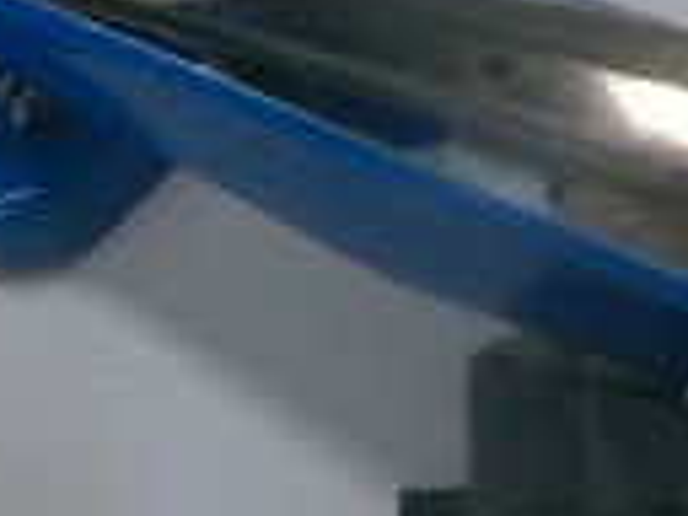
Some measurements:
The spot at (8,99) is how far from the camera? Report lengths in millimetres. No need to be exact. Leave out the unit.
134
I'd like the distance from the camera to the spot at (217,448). Report lengths in millimetres. No need to be exact. Leave out the unit.
124
How far does the camera sit from the spot at (475,190)? Report lengths in millimetres. No need to be exact. Leave out the unit.
91
